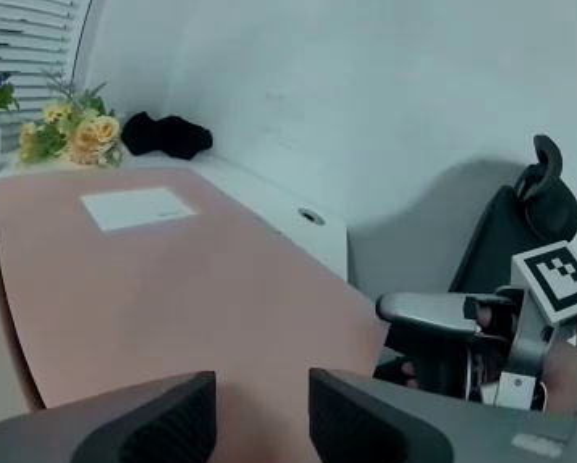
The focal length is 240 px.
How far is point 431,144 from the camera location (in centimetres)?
53.2

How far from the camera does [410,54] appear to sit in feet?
1.54

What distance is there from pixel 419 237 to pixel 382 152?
0.24 meters

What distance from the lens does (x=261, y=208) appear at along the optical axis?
0.47m

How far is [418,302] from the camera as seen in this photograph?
0.18 meters

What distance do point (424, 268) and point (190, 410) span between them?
2.312 ft

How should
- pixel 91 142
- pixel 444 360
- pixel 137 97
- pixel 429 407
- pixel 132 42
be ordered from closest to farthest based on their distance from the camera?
pixel 429 407 → pixel 444 360 → pixel 91 142 → pixel 132 42 → pixel 137 97

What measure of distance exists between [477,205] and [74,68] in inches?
37.22

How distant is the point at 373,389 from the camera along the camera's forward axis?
0.253 ft

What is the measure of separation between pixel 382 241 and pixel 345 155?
0.24m

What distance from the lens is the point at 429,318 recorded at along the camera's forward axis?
16.5cm

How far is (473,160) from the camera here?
519 millimetres

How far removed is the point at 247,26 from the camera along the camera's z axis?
51.3cm

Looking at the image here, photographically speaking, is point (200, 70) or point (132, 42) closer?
point (132, 42)

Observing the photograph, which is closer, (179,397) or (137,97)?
(179,397)

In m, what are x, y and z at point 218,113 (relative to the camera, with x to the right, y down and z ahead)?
(-0.183, -0.319, 0.609)

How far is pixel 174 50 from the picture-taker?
1.765ft

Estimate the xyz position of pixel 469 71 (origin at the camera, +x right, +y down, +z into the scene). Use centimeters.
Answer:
(42.6, -37.5, 45.1)

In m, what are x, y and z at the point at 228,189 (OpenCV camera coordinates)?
(-0.123, -0.087, 0.488)

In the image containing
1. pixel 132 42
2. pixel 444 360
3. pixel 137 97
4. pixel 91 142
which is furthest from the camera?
pixel 137 97

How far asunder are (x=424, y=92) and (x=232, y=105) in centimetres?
46.9

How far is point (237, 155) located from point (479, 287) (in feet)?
2.03

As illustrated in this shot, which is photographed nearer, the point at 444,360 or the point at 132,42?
the point at 444,360
